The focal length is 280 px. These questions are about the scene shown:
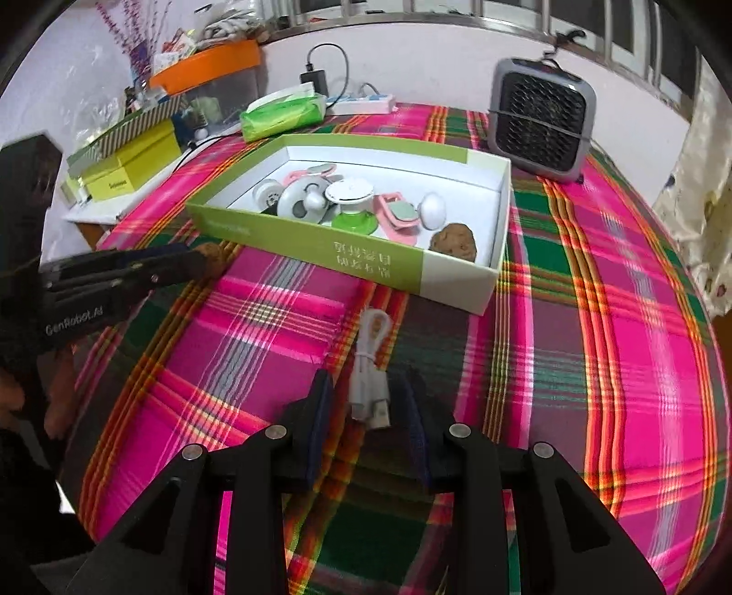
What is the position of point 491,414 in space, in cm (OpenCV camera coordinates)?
(5.9, 5.0, 11.5)

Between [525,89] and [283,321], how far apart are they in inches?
12.21

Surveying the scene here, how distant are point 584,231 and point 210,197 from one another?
1.116 feet

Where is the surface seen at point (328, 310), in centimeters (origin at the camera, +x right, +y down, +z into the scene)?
(-2.0, 0.2, 15.9)

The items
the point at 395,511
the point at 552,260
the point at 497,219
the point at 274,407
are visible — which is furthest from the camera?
the point at 497,219

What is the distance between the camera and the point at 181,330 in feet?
0.519

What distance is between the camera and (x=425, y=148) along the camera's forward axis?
219 mm

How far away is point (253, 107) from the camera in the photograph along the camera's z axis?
1.152 ft

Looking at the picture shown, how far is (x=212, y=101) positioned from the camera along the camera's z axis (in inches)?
17.09

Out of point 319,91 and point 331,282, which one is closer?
point 331,282

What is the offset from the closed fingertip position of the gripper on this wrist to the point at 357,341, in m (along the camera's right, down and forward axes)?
(-0.004, -0.020, 0.005)

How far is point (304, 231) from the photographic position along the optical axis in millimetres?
155

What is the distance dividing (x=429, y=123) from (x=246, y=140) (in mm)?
293

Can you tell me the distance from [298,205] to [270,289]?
57 mm

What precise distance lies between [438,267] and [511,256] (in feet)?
0.259

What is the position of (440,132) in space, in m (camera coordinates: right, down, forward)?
(0.107, -0.244, 0.329)

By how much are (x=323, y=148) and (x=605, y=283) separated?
29.2 cm

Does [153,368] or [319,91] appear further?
[319,91]

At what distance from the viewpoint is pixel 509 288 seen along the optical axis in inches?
6.21

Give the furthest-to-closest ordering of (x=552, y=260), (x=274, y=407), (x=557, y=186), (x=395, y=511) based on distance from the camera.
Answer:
(x=557, y=186)
(x=552, y=260)
(x=274, y=407)
(x=395, y=511)

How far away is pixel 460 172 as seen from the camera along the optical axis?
22.3 centimetres

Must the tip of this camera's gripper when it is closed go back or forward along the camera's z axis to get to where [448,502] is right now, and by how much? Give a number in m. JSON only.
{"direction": "back", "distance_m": 0.037}

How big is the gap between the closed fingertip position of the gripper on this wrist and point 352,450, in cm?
3.2

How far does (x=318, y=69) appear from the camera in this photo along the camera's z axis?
0.476 m

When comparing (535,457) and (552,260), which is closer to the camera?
(535,457)

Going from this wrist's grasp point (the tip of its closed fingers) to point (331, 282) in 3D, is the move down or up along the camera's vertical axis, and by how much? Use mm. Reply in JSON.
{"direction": "up", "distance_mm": 51}

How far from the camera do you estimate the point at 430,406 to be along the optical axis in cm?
9.2
